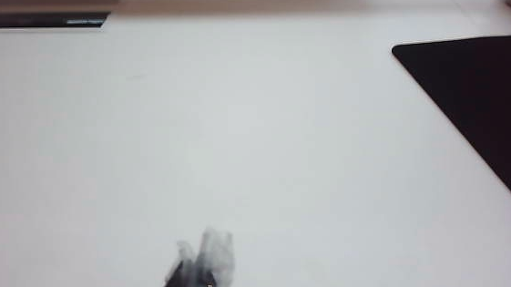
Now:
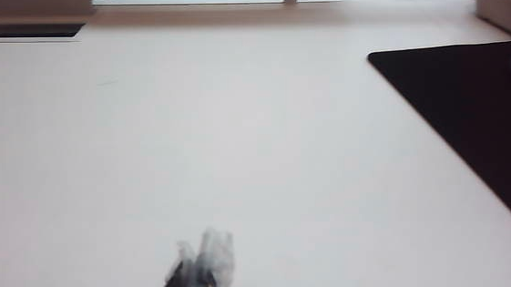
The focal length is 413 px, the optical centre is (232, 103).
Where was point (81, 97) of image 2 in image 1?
[109, 92]
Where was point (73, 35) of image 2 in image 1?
[99, 25]
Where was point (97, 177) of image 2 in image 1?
[126, 174]
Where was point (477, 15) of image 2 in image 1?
[506, 3]
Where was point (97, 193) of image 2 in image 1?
[128, 190]
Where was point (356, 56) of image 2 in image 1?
[380, 48]
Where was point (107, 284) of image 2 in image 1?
[139, 280]
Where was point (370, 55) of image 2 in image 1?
[394, 47]
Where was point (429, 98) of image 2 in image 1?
[451, 95]
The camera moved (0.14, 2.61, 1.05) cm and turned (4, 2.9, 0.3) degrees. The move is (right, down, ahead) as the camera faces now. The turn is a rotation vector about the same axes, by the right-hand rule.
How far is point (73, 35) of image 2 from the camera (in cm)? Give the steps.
In image 1: (99, 25)
Lens distortion: small
With the camera's turn undone = (99, 25) rotated by (-4, -2.9, -0.3) degrees = (77, 54)
Parallax in y = 54 − 35 = 19 px
Pixels from centre = 54 − 103 = -49 px
Depth = (focal length × move down − pixels from centre × move ahead) / parallax = (413 × 2.61 − (-49) × 1.05) / 19 = (1077.93 − (-51.45)) / 19 = 1129.38 / 19 = 59.4 cm
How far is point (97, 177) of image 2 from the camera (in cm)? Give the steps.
In image 1: (126, 174)
Lens distortion: small
With the camera's turn undone = (126, 174) rotated by (-4, -2.9, -0.3) degrees = (102, 206)
Parallax in y = 206 − 177 = 29 px
Pixels from centre = 206 − 103 = 103 px
Depth = (focal length × move down − pixels from centre × move ahead) / parallax = (413 × 2.61 − 103 × 1.05) / 29 = (1077.93 − 108.15) / 29 = 969.78 / 29 = 33.4 cm
